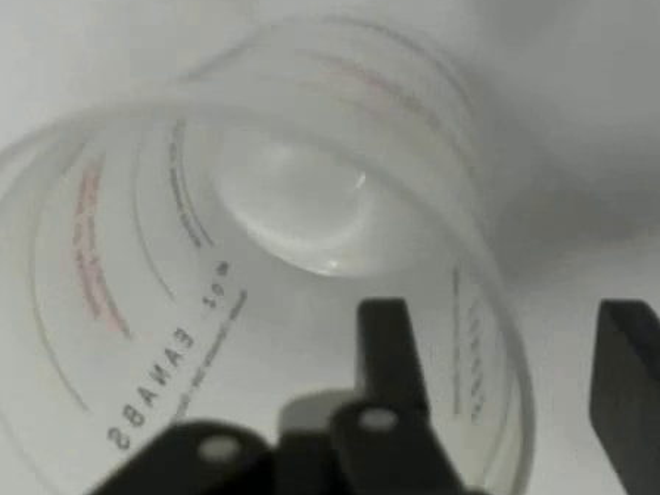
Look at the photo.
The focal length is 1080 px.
sensor-to-point [623, 178] distance: 25 centimetres
range to point [130, 389]: 21 centimetres
the cup at [208, 308] depth estimate: 25 centimetres
point [572, 158] depth: 25 centimetres
d(point [130, 389], point [623, 178]): 12 centimetres
